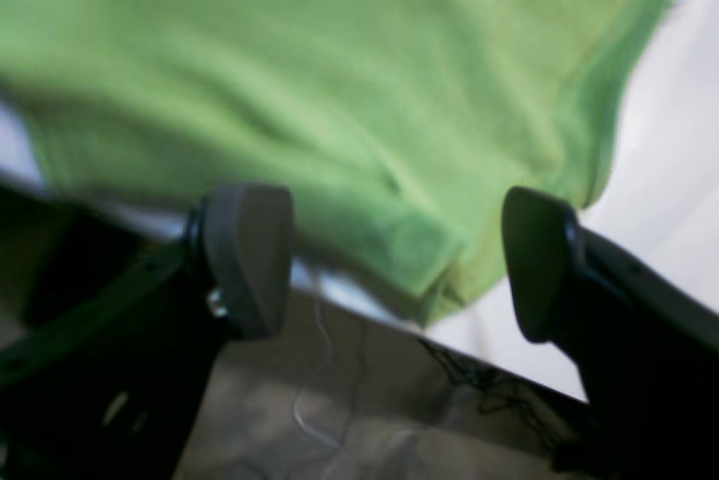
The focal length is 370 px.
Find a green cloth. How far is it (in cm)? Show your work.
Position in the image: (403, 105)
Opposite edges: (39, 159), (610, 159)
Size in pixels = 610 - 39 = 571 px
Actual size ~ 24.4 cm
Distance = focal length * actual size / size in pixels = 370 * 24.4 / 571 = 15.8 cm
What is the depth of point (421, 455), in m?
1.205
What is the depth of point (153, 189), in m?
0.134
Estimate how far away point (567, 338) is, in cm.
7.5
